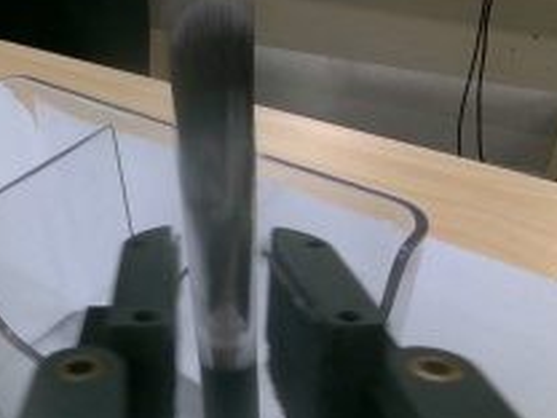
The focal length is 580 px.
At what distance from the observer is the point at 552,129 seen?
4.418ft

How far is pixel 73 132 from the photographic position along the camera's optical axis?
0.524 ft

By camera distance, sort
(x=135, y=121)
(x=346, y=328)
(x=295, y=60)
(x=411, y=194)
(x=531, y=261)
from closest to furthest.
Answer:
(x=346, y=328) < (x=135, y=121) < (x=531, y=261) < (x=411, y=194) < (x=295, y=60)

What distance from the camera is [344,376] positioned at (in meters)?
0.074

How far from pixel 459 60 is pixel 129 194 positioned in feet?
4.149

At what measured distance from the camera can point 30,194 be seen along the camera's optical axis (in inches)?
5.20

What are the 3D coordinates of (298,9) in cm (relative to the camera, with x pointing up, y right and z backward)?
(46.1, 3.9, -140.2)

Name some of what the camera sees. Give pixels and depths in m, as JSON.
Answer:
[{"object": "brush", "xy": [215, 218], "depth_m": 0.091}]

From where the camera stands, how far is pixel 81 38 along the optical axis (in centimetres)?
109.9

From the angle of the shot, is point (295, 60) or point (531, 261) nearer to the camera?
point (531, 261)

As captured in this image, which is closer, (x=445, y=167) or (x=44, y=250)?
(x=44, y=250)

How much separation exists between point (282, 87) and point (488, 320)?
1.502 metres

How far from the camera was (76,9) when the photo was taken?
3.480ft

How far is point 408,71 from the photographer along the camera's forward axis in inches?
57.44

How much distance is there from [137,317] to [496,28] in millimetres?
1312

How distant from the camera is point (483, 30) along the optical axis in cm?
124.3

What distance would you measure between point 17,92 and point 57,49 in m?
0.984

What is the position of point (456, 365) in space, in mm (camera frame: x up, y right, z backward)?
(-18, 20, -72)
